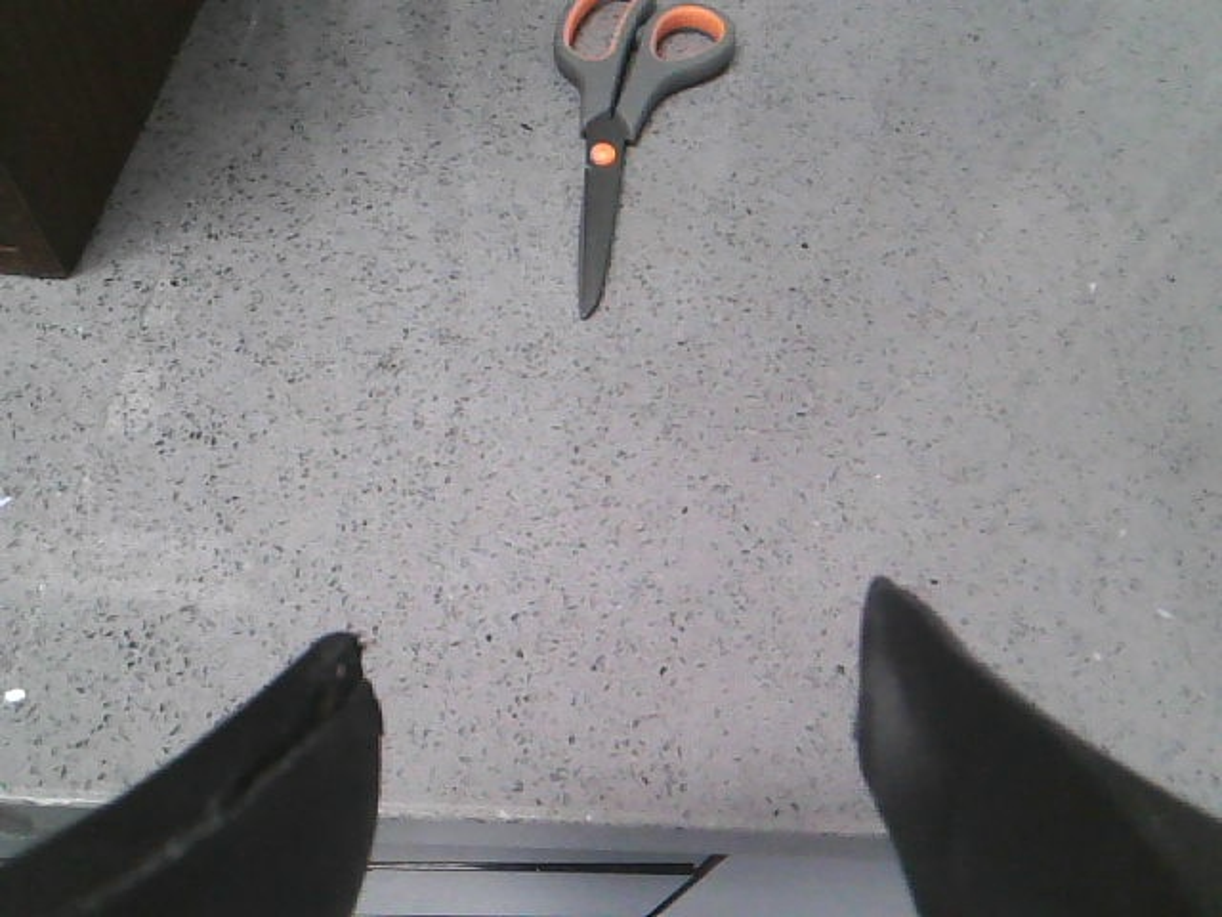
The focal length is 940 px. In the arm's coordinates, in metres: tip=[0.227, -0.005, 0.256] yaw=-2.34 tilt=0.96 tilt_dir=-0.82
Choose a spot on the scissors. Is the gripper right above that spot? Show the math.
Scissors: pixel (621, 85)
Going straight down, the gripper lands at: (589, 896)
Error right in the picture ≈ 0.014 m
Error up in the picture ≈ 0.317 m
Picture right, in the arm's axes = (cos(yaw), sin(yaw)) = (cos(-2.34), sin(-2.34)) = (-0.696, -0.718)
Picture up, in the arm's axes = (-sin(yaw), cos(yaw)) = (0.718, -0.696)
Move = error right · picture right + error up · picture up = 0.014 · (-0.696, -0.718) + 0.317 · (0.718, -0.696) = (0.218, -0.231) m
Target = tip + move = (0.227, -0.005) + (0.218, -0.231) = (0.445, -0.236) m
Length of the move = √(0.218² + (-0.231)²) = 0.318 m
Lined up (within 0.02 m)? 0.318 ≥ 0.02, so no
